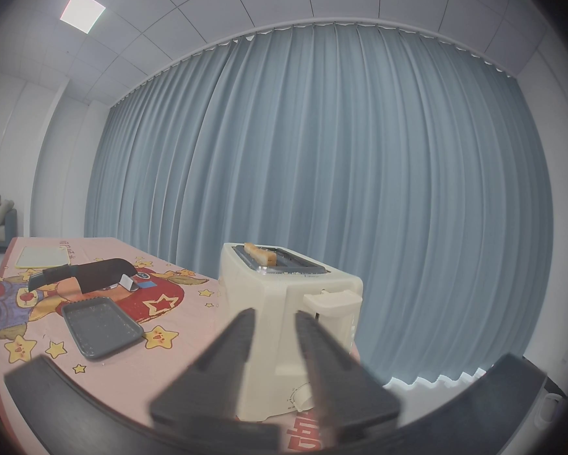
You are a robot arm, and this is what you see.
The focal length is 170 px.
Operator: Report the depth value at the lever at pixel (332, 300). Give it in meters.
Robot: 0.116 meters
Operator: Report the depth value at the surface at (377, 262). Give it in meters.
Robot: 0.855 meters
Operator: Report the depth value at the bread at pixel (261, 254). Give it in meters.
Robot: 0.191 meters
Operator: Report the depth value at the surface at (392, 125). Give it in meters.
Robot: 0.820 meters
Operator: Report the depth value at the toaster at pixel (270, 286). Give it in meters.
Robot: 0.120 meters
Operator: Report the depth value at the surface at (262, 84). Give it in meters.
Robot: 1.047 meters
